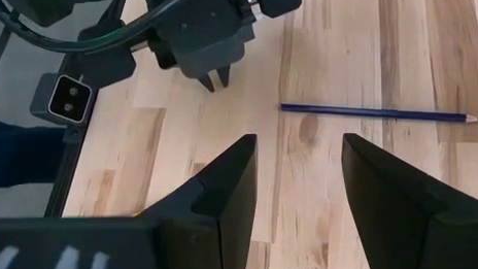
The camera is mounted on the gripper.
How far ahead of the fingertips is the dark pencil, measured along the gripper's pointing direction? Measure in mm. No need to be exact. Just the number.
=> 199
